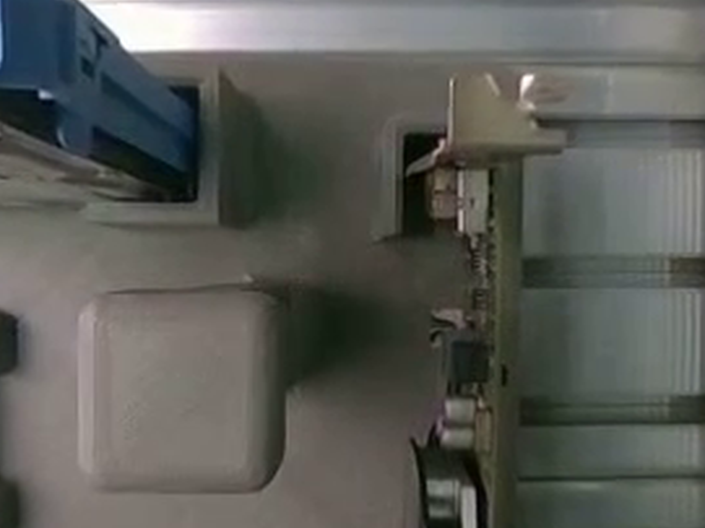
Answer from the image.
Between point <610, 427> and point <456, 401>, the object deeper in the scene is point <610, 427>.
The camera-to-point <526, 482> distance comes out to 29.2 centimeters.
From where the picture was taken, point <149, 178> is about 22.4 centimeters away.
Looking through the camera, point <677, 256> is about 29.0 centimeters away.
